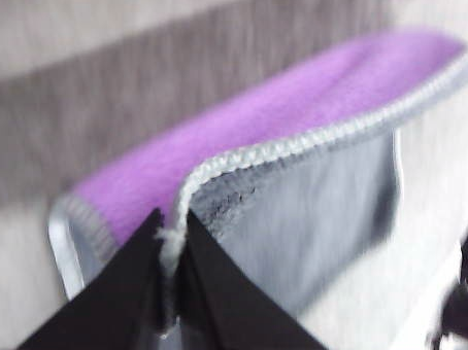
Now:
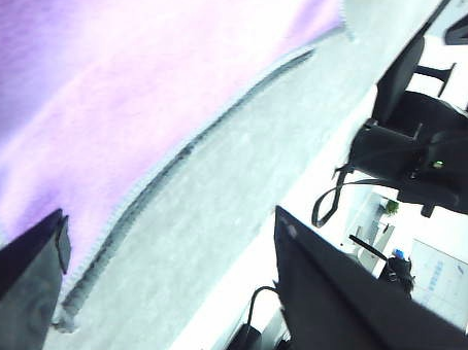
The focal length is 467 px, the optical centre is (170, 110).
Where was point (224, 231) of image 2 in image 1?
out of view
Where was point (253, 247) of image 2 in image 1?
out of view
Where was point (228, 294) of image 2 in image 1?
out of view
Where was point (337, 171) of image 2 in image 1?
[430, 339]
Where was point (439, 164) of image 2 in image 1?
out of view
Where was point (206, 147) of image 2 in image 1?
hidden
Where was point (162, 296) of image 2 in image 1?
out of view
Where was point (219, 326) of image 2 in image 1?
out of view
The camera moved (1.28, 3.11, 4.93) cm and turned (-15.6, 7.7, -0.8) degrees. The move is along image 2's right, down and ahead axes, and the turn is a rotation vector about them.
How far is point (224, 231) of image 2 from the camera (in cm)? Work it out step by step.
In image 1: out of view, so can't triangulate
Estimated depth ≈ 32.1 cm
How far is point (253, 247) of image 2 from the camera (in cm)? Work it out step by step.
In image 1: out of view, so can't triangulate
Estimated depth ≈ 38.4 cm
